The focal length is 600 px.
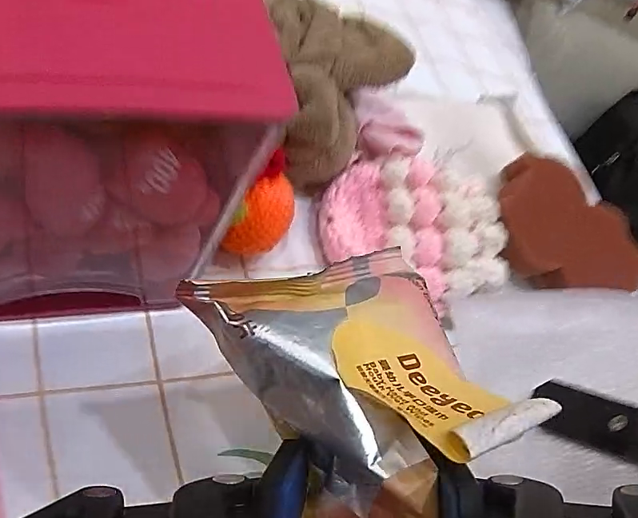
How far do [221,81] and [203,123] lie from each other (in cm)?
1.4

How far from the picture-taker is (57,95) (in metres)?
0.15

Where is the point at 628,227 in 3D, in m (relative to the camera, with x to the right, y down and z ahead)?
(0.529, -0.063, 0.931)

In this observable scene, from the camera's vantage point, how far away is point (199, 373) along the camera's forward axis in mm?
256

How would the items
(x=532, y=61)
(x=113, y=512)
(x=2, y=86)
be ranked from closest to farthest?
(x=113, y=512), (x=2, y=86), (x=532, y=61)

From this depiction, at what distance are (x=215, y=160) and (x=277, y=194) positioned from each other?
0.274 ft

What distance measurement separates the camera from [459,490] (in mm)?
103

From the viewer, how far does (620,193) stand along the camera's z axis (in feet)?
2.87

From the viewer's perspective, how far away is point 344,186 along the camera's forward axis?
326 mm

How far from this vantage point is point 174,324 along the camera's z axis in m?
0.26

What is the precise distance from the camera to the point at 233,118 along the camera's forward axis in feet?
0.57

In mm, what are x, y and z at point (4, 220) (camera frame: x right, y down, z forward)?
(-109, -15, 186)

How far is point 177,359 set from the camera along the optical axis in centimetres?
25.6

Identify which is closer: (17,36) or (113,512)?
(113,512)

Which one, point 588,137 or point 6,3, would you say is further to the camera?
point 588,137

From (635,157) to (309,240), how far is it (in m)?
0.75

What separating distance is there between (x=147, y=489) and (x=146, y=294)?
8.4 centimetres

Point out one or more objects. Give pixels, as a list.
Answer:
- red-lidded clear box [68,132]
- crinkled foil snack bag [348,372]
